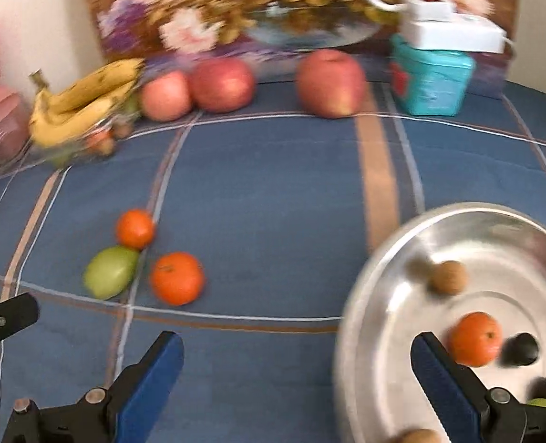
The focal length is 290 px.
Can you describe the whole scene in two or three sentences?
A table is covered with a dark blue cloth patterned with white and brown lines, and a round metal dish holding several small roundish items sits on the right. Two orange round items and a green one lie on the cloth to the left, while bananas, reddish apple-like fruits and a teal container are lined up towards the back. Parts of a gripper show along the bottom of the view, in front of a floral backdrop at the far side.
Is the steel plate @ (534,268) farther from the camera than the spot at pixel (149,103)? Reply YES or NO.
NO
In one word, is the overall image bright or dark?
Bright
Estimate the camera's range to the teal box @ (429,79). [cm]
About 24.9 centimetres from the camera.
